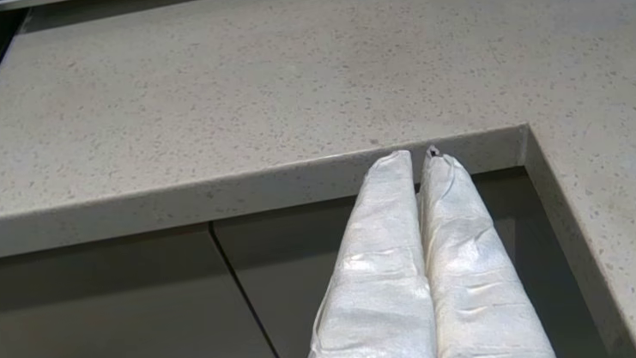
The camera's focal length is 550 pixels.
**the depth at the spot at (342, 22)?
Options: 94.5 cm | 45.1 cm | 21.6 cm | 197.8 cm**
45.1 cm

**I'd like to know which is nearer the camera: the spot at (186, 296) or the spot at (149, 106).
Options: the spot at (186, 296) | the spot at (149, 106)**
the spot at (149, 106)

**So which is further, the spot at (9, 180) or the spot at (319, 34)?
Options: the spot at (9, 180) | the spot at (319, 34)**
the spot at (319, 34)

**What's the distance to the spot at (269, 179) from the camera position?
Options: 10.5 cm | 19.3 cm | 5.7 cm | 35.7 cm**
35.7 cm

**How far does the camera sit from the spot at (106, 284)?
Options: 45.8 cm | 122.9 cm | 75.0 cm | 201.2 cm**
45.8 cm

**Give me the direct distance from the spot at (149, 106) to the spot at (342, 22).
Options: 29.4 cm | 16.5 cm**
16.5 cm

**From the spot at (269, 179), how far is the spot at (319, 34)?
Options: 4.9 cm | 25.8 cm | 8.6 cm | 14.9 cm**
14.9 cm

